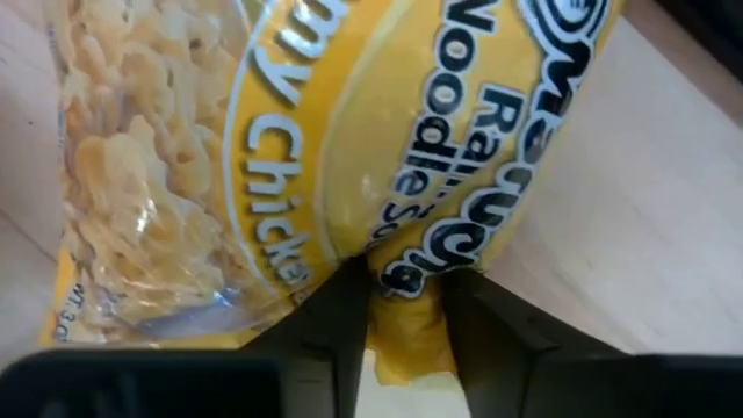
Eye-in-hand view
- the yellow noodle pack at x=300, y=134 sideways correction (cm): left by 2.2
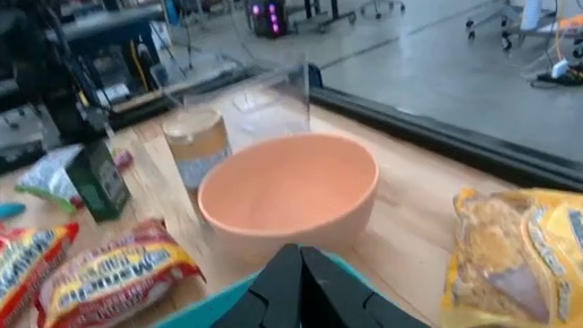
- the yellow ramen pack at x=536, y=283 sideways correction (cm): right by 15.2
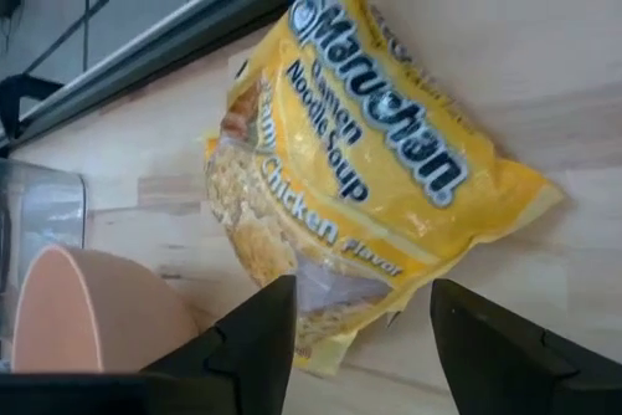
- the container at x=9, y=204 sideways correction (cm): left by 28.3
